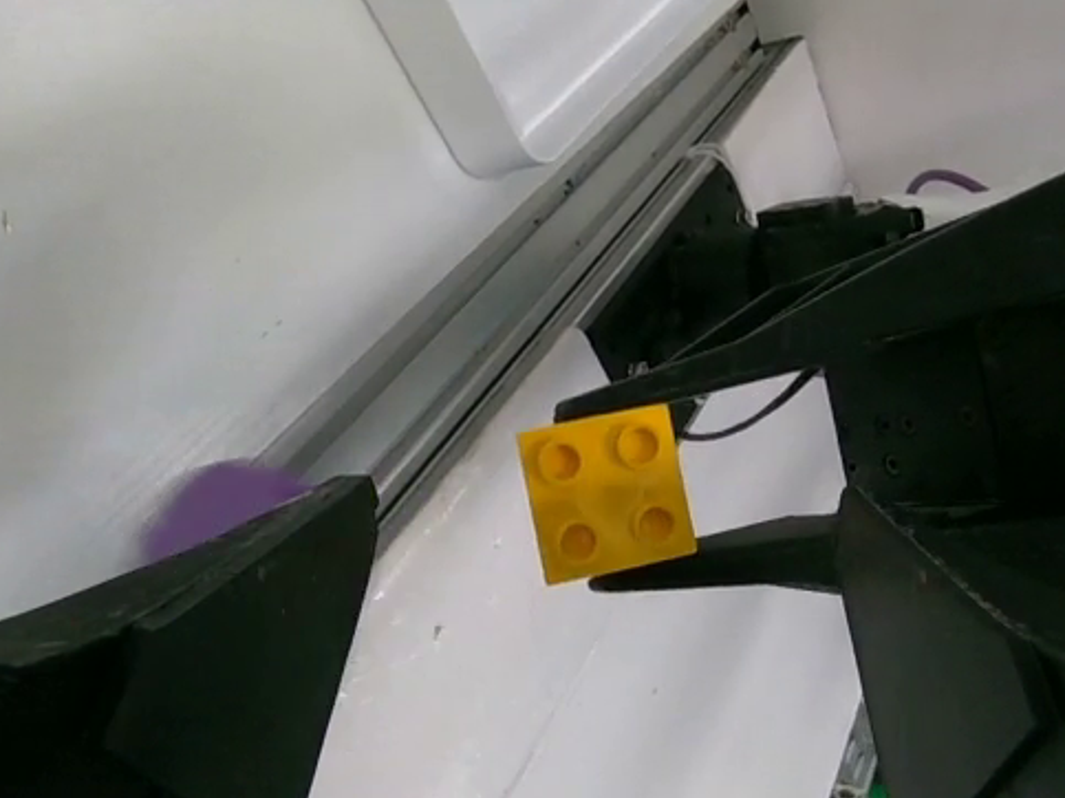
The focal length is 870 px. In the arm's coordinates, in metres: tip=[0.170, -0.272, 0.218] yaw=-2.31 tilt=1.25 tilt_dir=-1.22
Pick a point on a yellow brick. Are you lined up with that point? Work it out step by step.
Yellow brick: pixel (607, 497)
Going straight down, the gripper lands at: (69, 497)
Error right in the picture ≈ 0.021 m
Error up in the picture ≈ 0.001 m
Picture right, in the arm's axes = (cos(yaw), sin(yaw)) = (cos(-2.31), sin(-2.31)) = (-0.674, -0.739)
Picture up, in the arm's axes = (-sin(yaw), cos(yaw)) = (0.739, -0.674)
Move = error right × picture right + error up × picture up = 0.021 × (-0.674, -0.739) + 0.001 × (0.739, -0.674) = (-0.013, -0.016) m
New position = tip + move = (0.170, -0.272) + (-0.013, -0.016) = (0.157, -0.288) m
Length of the move = √((-0.013)² + (-0.016)²) = 0.021 m
Lined up (within 0.02 m)? 0.021 ≥ 0.02, so no
